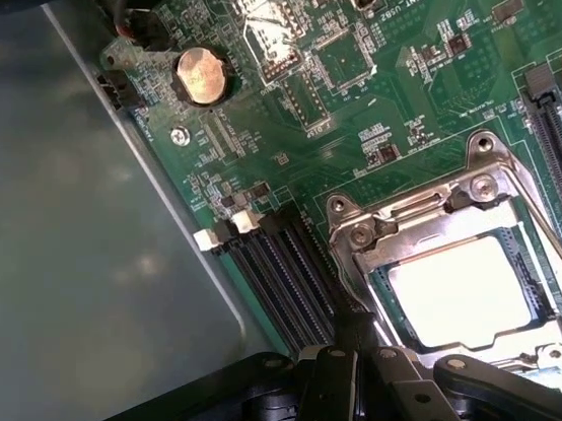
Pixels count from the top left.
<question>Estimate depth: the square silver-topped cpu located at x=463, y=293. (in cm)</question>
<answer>14.4 cm</answer>
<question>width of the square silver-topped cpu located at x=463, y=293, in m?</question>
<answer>0.042 m</answer>
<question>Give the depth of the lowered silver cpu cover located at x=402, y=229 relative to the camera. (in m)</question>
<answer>0.143 m</answer>
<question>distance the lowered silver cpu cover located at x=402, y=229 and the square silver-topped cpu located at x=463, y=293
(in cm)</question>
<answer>3.2 cm</answer>
